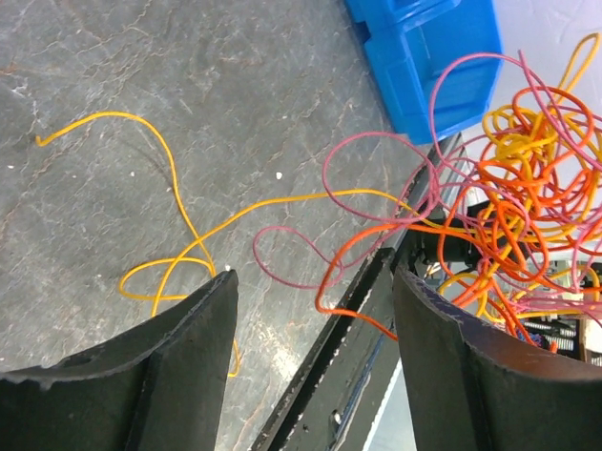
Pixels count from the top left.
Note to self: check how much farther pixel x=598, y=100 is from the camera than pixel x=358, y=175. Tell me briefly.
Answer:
Close to 175 millimetres.
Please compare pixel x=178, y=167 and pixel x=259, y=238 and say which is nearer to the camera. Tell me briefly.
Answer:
Pixel x=178, y=167, by the look of it.
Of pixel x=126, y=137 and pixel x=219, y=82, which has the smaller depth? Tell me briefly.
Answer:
Pixel x=126, y=137.
